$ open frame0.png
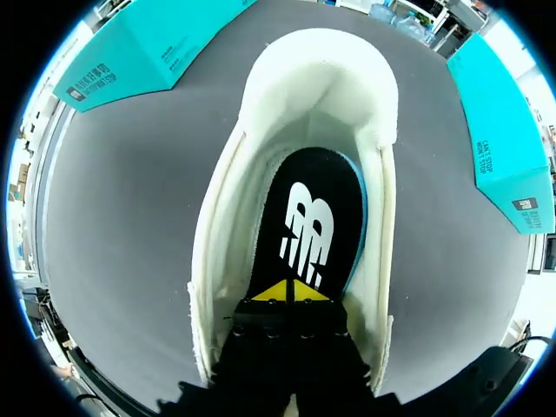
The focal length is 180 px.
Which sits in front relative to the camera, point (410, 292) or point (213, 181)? point (213, 181)
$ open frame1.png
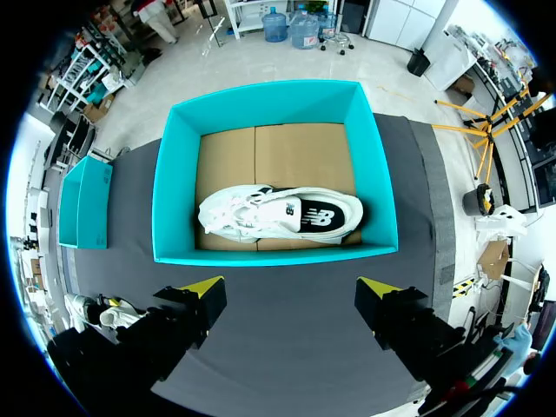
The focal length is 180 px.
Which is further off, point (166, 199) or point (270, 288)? point (270, 288)
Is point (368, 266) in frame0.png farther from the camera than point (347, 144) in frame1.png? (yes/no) no
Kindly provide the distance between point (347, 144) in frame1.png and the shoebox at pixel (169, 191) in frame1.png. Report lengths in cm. 38.1
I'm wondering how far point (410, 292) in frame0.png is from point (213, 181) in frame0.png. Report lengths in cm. 19.3
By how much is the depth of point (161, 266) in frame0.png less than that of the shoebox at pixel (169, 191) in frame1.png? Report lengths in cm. 14.1
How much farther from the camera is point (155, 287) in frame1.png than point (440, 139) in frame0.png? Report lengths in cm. 19.7
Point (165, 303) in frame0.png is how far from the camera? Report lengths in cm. 13.4
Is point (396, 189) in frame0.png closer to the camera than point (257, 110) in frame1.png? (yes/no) yes
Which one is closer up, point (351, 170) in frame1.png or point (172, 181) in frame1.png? point (172, 181) in frame1.png
